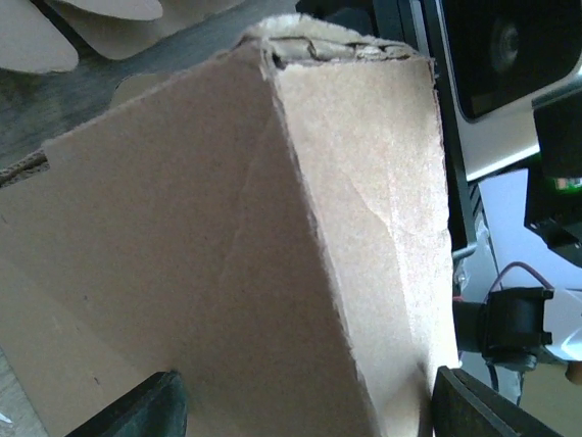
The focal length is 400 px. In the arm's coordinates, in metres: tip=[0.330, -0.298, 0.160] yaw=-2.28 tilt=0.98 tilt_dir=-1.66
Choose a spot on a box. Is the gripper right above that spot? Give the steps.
Box: at (237, 230)
Going straight down, the gripper lands at: (308, 394)
Gap right in the image: about -0.031 m
Gap up in the image: about 0.036 m
Image right, in the arm's axes = (cos(yaw), sin(yaw)) = (cos(-2.28), sin(-2.28)) = (-0.651, -0.759)
Image up, in the arm's axes = (-sin(yaw), cos(yaw)) = (0.759, -0.651)
Move = gap right * image right + gap up * image up = -0.031 * (-0.651, -0.759) + 0.036 * (0.759, -0.651) = (0.048, 0.000) m
Target = tip + move = (0.330, -0.298) + (0.048, 0.000) = (0.378, -0.298) m
Distance to move = sqrt(0.048^2 + 0.000^2) = 0.048 m
Lined up (within 0.02 m)? 0.048 >= 0.02, so no
